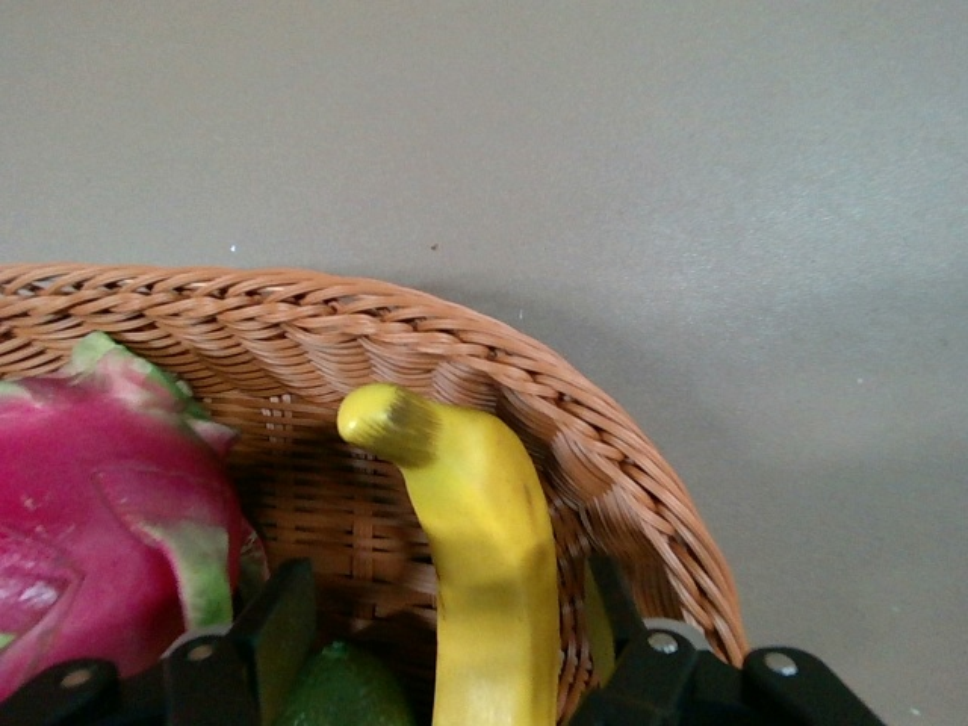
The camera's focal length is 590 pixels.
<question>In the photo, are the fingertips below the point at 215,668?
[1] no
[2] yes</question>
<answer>[1]</answer>
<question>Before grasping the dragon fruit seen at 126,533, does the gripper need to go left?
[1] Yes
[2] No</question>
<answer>[1]</answer>
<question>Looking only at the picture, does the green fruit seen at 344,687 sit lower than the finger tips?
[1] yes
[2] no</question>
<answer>[1]</answer>
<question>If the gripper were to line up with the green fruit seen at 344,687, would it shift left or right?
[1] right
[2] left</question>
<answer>[2]</answer>
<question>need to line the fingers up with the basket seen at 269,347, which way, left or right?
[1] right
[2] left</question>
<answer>[2]</answer>
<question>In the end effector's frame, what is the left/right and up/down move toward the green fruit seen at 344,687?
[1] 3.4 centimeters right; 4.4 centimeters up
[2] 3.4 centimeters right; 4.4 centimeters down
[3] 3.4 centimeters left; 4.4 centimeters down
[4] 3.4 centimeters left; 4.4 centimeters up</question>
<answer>[3]</answer>
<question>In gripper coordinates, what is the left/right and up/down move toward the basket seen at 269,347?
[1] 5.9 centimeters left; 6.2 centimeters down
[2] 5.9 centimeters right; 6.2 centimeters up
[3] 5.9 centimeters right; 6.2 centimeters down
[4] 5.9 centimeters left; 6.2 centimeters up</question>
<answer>[4]</answer>
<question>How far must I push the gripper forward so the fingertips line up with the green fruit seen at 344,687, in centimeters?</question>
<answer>1.5 centimeters</answer>
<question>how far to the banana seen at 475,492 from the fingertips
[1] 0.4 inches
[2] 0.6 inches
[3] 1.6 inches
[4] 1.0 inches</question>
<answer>[4]</answer>
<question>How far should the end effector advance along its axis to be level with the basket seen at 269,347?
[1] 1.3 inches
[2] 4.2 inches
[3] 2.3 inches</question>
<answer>[1]</answer>
